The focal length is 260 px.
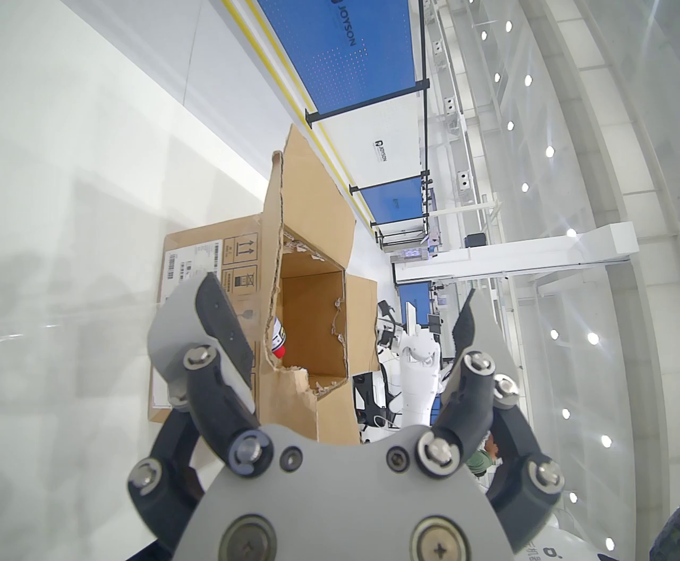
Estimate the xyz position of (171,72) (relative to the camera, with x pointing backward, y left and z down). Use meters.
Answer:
(-1.028, 0.759, -0.901)

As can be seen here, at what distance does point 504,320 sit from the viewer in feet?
20.529

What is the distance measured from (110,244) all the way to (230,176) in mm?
259

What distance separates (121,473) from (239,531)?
0.342 meters

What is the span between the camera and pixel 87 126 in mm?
258

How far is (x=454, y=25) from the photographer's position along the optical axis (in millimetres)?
5729

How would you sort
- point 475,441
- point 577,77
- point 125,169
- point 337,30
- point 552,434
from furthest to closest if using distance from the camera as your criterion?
point 552,434 → point 577,77 → point 337,30 → point 125,169 → point 475,441

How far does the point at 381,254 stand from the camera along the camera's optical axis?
18.545 feet

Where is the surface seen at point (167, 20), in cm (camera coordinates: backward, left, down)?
(-101.1, 79.3, -115.2)

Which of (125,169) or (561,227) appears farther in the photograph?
(561,227)

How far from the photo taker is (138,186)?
0.311 metres

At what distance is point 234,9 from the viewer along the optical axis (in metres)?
1.432

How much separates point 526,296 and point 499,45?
601.2cm

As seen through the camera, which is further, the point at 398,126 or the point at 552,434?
the point at 552,434

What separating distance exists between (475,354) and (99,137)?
0.419m

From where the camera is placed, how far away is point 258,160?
5.310 feet

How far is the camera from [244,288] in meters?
0.279

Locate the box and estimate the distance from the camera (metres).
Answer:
(313, 223), 0.405 metres
